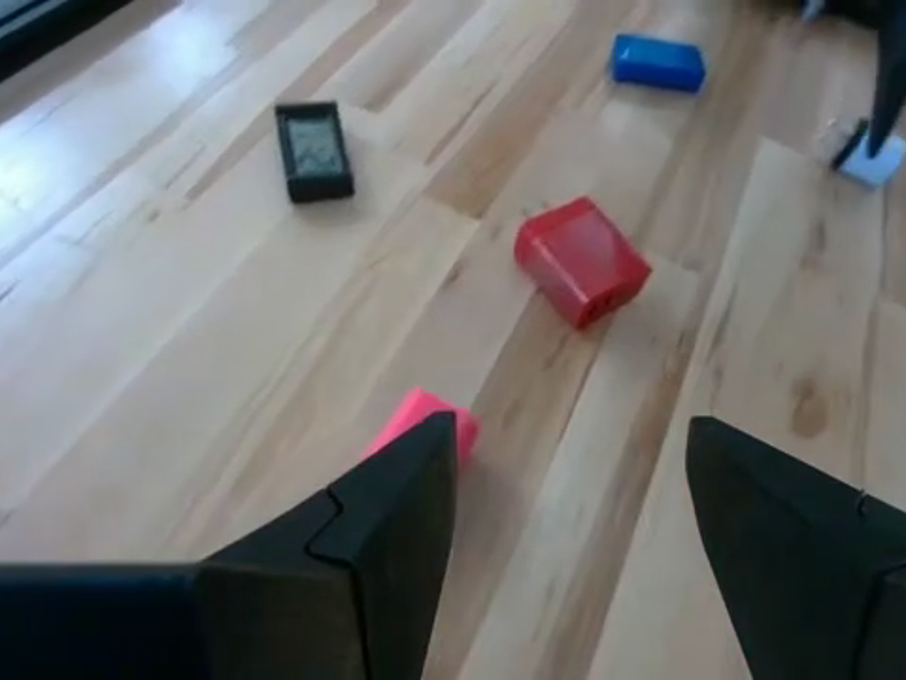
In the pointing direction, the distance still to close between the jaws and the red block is 20.4cm.
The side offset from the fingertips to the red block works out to 2.1cm right.
